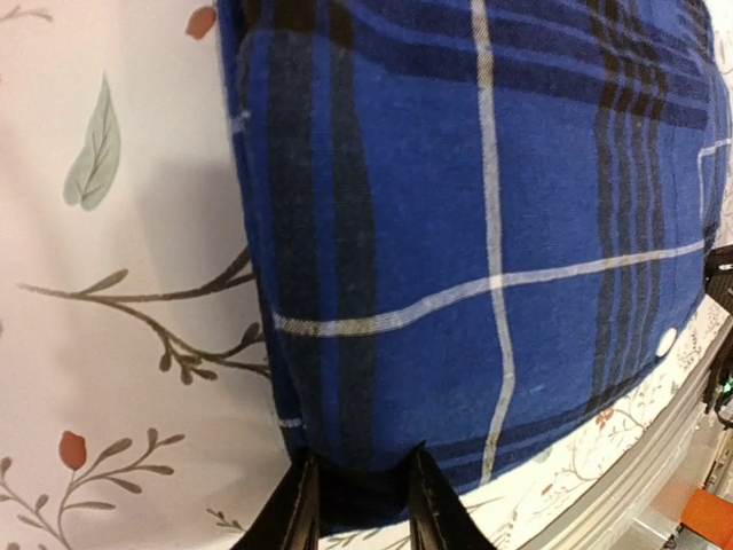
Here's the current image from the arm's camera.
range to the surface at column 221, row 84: 7.0 cm.
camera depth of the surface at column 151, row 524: 7.8 cm.
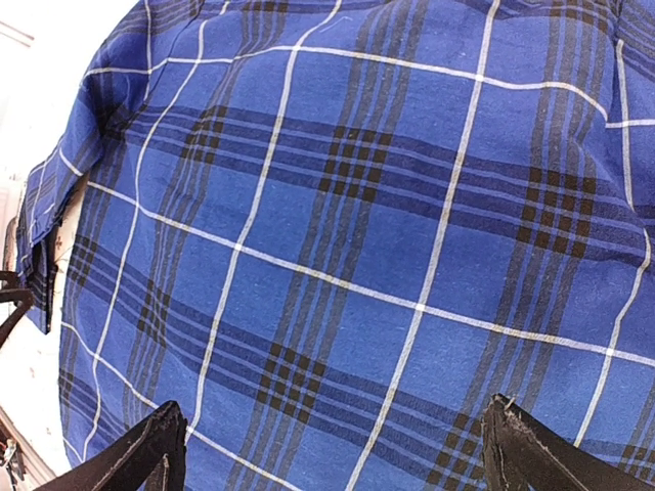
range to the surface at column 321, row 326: 18.3 cm.
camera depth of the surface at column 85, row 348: 23.4 cm.
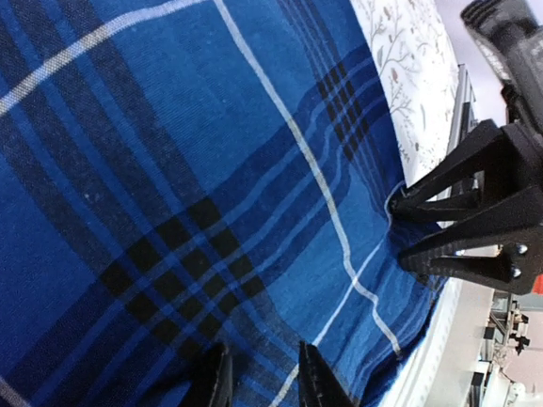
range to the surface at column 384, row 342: 15.3 cm.
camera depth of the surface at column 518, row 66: 8.1 cm.
